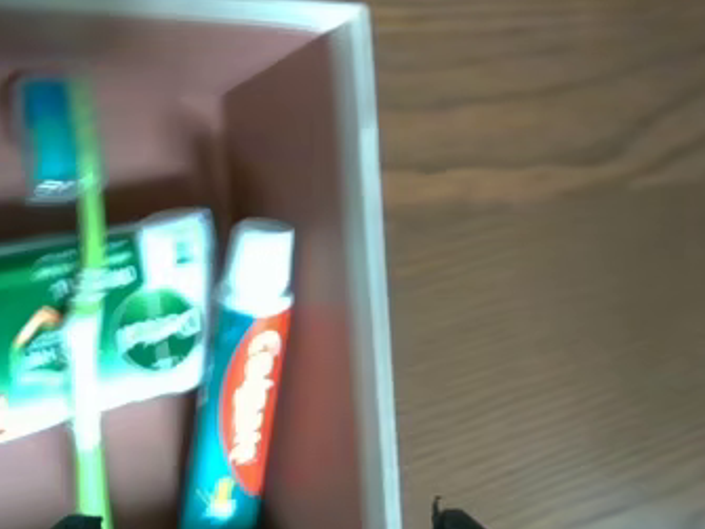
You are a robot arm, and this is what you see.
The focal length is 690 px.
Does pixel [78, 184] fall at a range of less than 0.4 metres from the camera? Yes.
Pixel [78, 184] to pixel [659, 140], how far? 299 millimetres.
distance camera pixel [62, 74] 190 millimetres.
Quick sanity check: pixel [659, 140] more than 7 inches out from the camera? Yes.
